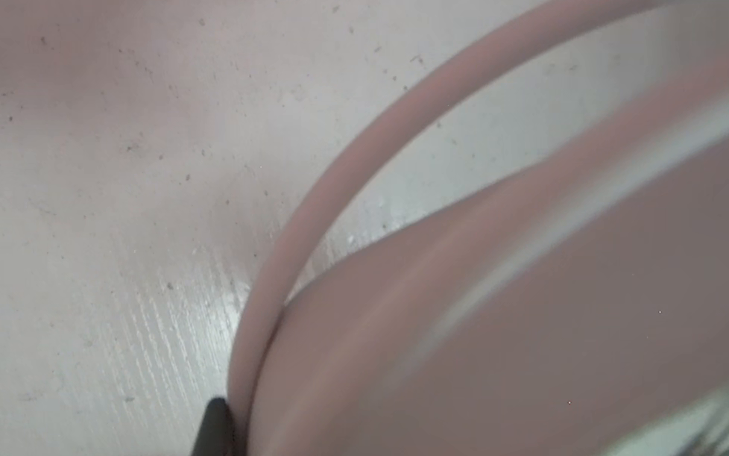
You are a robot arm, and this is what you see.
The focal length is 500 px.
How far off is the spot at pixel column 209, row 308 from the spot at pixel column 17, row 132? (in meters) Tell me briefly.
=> Just about 0.07 m.
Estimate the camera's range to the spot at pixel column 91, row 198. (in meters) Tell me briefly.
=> Around 0.12 m.
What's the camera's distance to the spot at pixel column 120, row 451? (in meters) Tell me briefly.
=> It's 0.16 m away.
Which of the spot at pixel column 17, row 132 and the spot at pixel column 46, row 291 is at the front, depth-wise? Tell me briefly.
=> Should be the spot at pixel column 17, row 132.
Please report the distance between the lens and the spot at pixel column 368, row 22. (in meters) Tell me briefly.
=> About 0.13 m from the camera.
